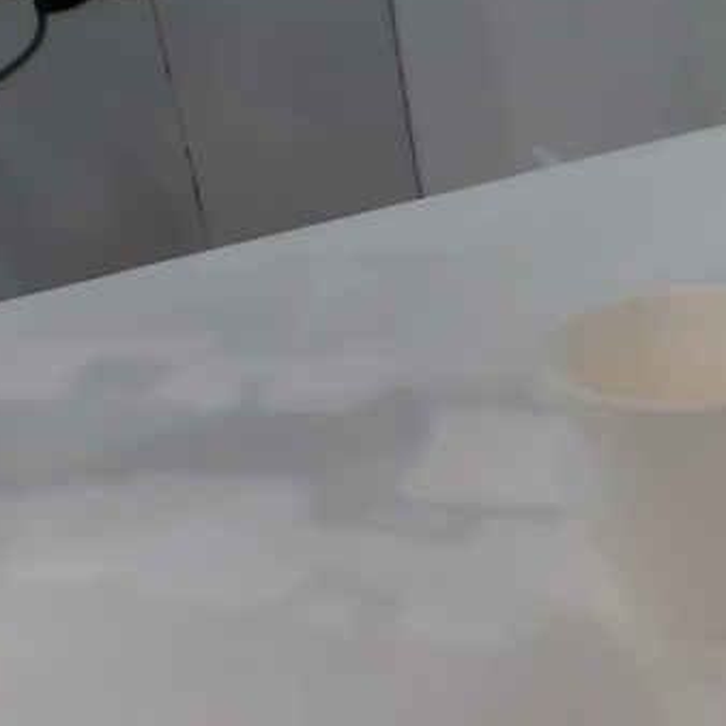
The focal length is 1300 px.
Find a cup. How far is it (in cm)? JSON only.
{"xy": [684, 381], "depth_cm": 39.7}
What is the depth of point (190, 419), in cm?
53.2
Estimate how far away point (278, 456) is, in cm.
49.8
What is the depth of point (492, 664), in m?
0.378
